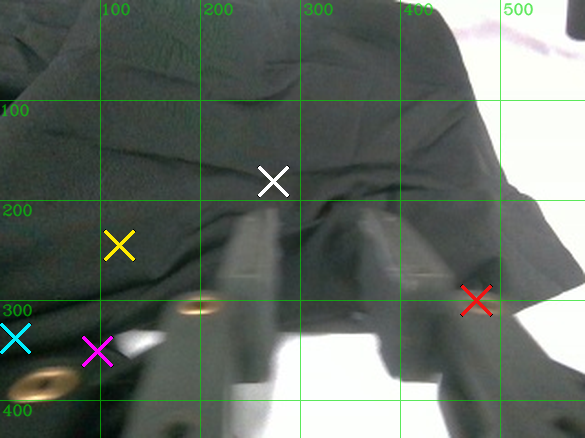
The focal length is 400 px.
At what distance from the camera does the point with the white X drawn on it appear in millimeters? 145 mm.
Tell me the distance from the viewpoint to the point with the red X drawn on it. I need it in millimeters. 73 mm.
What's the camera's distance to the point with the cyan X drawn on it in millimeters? 85 mm.
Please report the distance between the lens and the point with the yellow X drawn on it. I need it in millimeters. 104 mm.
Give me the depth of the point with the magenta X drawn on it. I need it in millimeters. 90 mm.
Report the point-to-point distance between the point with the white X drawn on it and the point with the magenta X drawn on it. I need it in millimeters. 80 mm.
